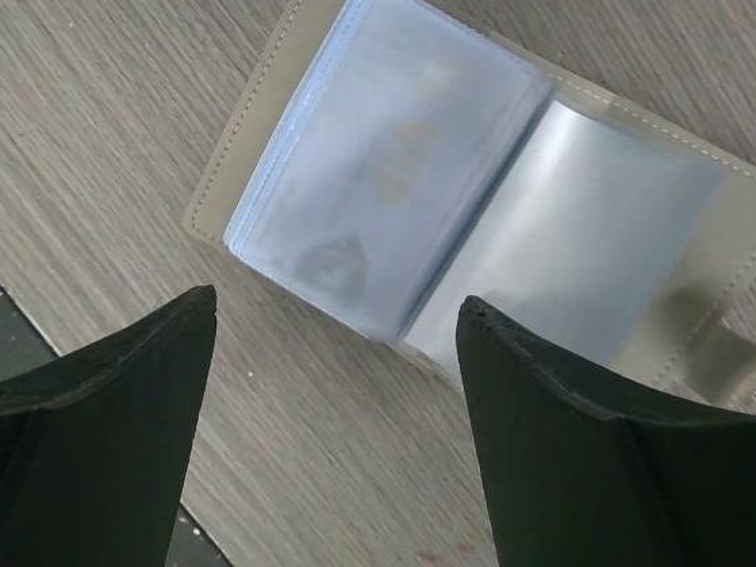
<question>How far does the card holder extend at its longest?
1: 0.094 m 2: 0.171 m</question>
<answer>1: 0.094 m</answer>
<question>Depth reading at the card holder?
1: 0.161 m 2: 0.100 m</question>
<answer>1: 0.161 m</answer>
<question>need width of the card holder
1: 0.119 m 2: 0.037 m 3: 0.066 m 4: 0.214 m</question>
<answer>3: 0.066 m</answer>
